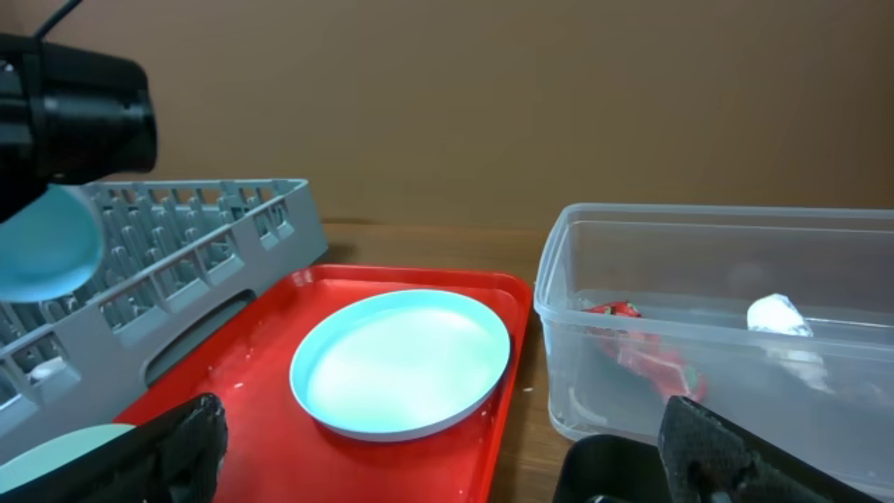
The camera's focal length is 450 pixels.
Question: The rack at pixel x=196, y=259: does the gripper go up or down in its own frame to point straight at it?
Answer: The gripper should go down.

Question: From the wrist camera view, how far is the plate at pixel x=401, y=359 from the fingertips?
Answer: 31.3 cm.

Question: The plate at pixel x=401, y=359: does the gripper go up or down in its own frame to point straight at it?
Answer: It's down.

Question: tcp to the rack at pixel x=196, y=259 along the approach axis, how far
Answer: About 32.6 cm, forward only.

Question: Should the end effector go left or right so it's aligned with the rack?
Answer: I'd say left.

